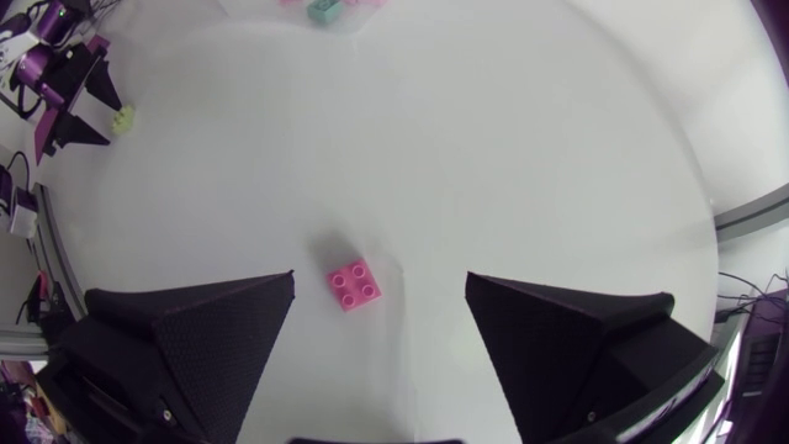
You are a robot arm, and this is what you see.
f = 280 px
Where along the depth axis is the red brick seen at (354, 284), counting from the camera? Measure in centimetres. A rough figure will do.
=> Roughly 21 cm
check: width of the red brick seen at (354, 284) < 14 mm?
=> No
